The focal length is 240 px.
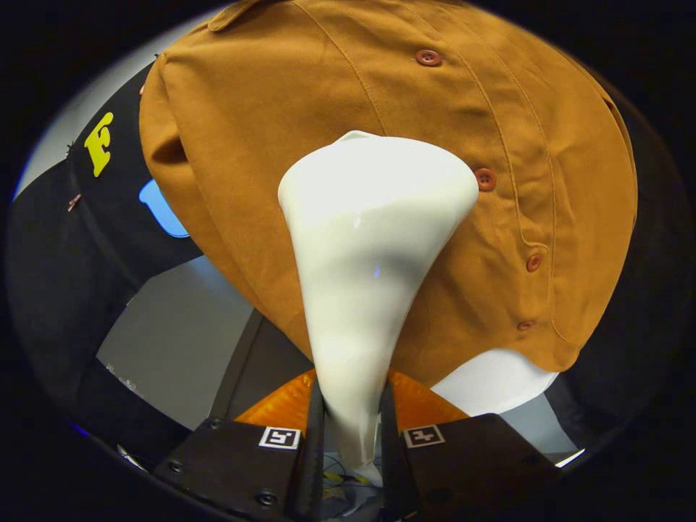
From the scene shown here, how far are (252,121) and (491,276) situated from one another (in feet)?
0.721

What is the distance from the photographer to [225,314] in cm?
22.8

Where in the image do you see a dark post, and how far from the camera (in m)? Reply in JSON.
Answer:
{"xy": [246, 359], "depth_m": 0.181}

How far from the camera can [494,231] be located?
0.471ft

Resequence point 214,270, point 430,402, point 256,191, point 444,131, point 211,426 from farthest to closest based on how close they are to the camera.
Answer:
point 214,270 → point 256,191 → point 444,131 → point 430,402 → point 211,426

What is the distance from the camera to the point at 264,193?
0.154 m

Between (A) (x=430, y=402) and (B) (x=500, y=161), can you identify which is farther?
(B) (x=500, y=161)

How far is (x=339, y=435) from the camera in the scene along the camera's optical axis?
96 mm

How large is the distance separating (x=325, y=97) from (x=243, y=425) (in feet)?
0.662

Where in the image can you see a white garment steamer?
(366, 246)

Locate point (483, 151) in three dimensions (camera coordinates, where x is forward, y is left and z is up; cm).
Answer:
(12.1, -8.8, 8.3)

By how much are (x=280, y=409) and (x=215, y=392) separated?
3.83 inches

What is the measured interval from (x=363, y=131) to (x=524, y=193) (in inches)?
4.78

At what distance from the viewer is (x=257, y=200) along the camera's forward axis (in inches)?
6.14

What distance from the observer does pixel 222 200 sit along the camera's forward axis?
154 mm

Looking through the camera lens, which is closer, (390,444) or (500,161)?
(390,444)

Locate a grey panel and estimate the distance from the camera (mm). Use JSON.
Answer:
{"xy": [180, 349], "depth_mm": 206}

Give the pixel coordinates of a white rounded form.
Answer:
(493, 381)

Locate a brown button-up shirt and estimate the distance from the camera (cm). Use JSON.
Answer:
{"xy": [288, 138], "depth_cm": 13.5}

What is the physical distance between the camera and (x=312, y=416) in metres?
0.082

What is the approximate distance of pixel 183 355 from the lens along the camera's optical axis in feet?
0.635

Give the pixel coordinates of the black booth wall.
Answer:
(64,275)

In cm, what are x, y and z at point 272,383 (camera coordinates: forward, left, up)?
(18.8, 7.3, -13.3)
